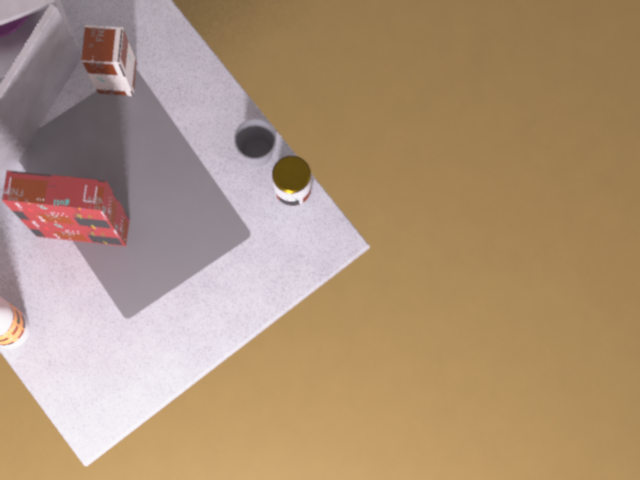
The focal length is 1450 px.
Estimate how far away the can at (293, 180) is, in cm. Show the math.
True size ≈ 7.1 cm
Opposite edges: (272, 180), (310, 180)
Size in pixels = 310 - 272 = 38 px
Depth = focal length * true size / size in pixels = 1450 * 7.1 / 38 = 270.9 cm
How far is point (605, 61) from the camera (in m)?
3.628
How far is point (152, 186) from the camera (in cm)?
282.7
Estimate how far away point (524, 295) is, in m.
3.508
